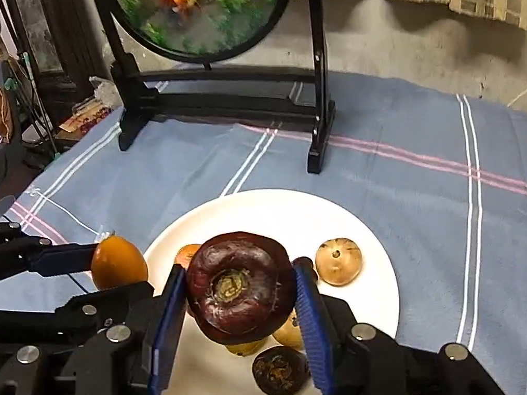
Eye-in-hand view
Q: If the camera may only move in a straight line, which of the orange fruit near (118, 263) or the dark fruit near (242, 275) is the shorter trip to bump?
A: the dark fruit
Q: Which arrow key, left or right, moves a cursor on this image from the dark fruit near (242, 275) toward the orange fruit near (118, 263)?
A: left
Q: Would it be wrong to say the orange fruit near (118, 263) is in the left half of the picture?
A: no
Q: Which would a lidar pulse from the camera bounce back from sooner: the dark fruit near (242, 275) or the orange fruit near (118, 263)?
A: the dark fruit
